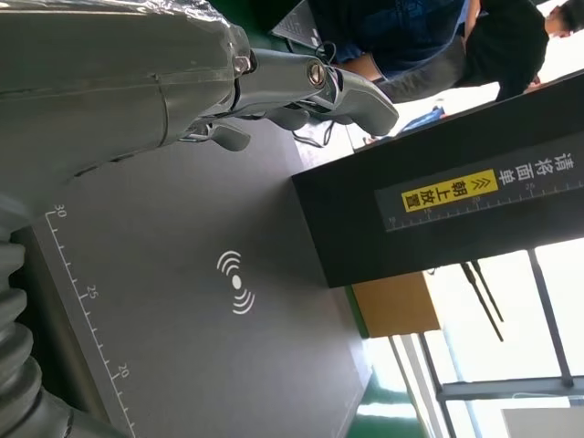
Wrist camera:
Operator: How much distance separates the camera from the spot at pixel (73, 381)?
Robot: 19.5 cm.
Operator: Depth to the spot at pixel (28, 276), please.
Robot: 19.0 cm.
Operator: Tell me the distance from the viewpoint to the spot at pixel (32, 318).
Robot: 19.1 cm.
Operator: Work out how much farther the spot at pixel (552, 150) lies from the camera than the spot at pixel (49, 338) does.
Robot: 16.0 cm.
